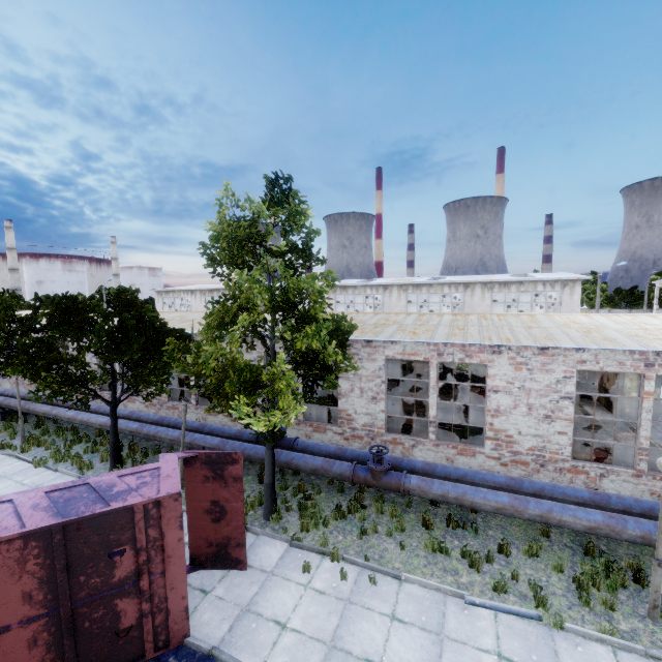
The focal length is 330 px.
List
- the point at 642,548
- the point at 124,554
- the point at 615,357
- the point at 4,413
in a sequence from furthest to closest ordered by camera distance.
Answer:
the point at 4,413
the point at 615,357
the point at 642,548
the point at 124,554

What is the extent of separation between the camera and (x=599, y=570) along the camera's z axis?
7707mm

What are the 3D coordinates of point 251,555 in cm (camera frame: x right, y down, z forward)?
(-206, 586, 862)

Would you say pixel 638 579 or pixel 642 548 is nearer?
pixel 638 579

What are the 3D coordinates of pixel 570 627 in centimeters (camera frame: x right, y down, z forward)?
(475, 588, 657)

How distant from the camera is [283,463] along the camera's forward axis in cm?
1143

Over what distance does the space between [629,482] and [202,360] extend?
13691 mm

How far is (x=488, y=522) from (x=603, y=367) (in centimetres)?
603

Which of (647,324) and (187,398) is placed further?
(647,324)

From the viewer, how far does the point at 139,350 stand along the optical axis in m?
12.2

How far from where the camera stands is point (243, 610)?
7.15 metres

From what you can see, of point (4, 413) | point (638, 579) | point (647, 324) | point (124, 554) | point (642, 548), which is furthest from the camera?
point (4, 413)

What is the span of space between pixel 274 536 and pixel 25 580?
5429 mm

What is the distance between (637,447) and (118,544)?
14101mm

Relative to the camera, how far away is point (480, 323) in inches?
581

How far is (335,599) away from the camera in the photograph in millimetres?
7387

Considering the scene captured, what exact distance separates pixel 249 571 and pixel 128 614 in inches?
113

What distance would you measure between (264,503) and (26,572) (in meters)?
5.76

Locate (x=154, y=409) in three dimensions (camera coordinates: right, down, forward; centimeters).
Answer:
(-987, 437, 1853)

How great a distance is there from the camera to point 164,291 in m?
47.6

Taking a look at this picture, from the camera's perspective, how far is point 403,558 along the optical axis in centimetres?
853

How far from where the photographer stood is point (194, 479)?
790 cm

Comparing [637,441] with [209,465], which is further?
[637,441]
